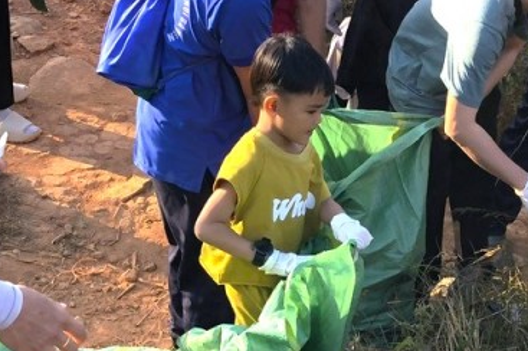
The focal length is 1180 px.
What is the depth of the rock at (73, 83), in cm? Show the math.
Opposite edges: (28, 81), (118, 92)
True span ≈ 39.2 cm
Span in pixels = √((118 − 28)² + (92 − 81)²) = 91 px
Distance = focal length × true span / span in pixels = 1180 × 39.2 / 91 = 508.3 cm
